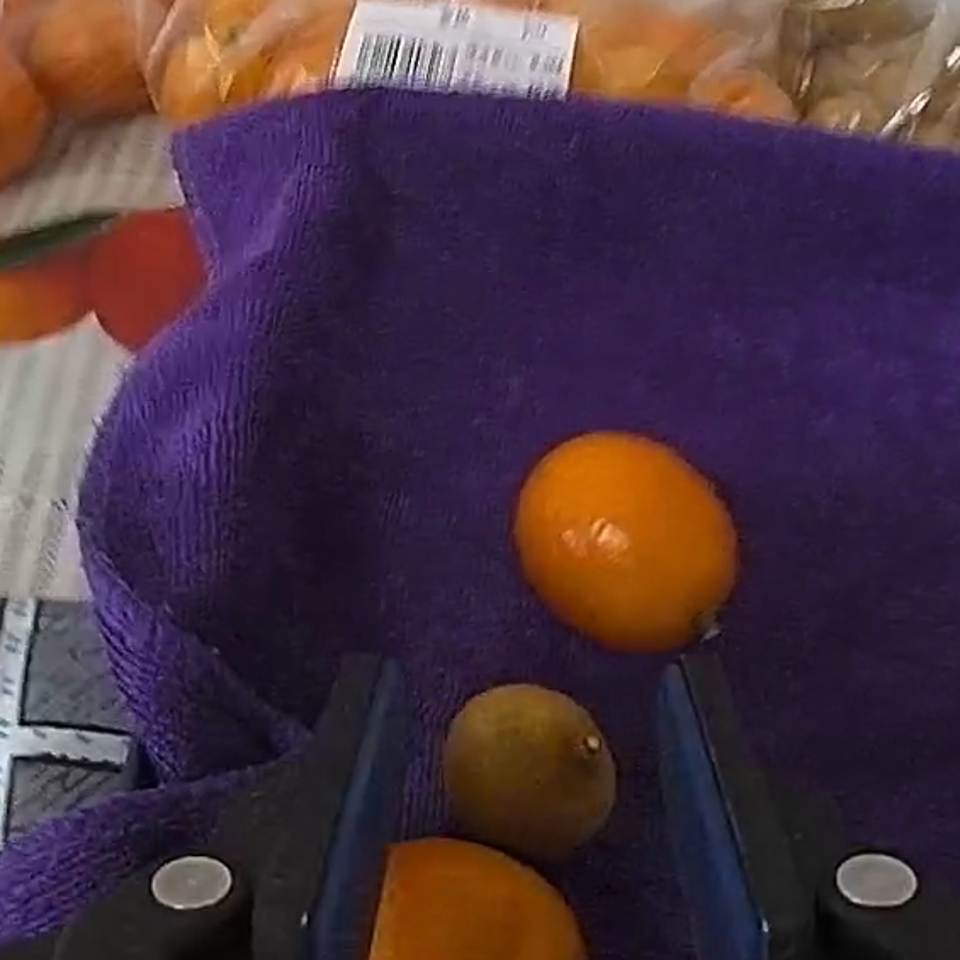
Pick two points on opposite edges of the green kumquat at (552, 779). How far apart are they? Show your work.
True span ≈ 2.5 cm
Opposite edges: (445, 741), (615, 801)
Span in pixels = √((615 - 445)² + (801 - 741)²) = 180 px
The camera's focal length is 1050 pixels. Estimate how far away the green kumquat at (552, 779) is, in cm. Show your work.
Distance from the camera = focal length × true span / span in pixels = 1050 × 2.5 / 180 = 14.6 cm
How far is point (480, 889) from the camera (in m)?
0.116
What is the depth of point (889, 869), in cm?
7.7
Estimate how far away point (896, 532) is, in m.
0.187
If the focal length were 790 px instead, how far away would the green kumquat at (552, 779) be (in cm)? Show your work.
Distance from the camera = focal length × true span / span in pixels = 790 × 2.5 / 180 = 11.0 cm
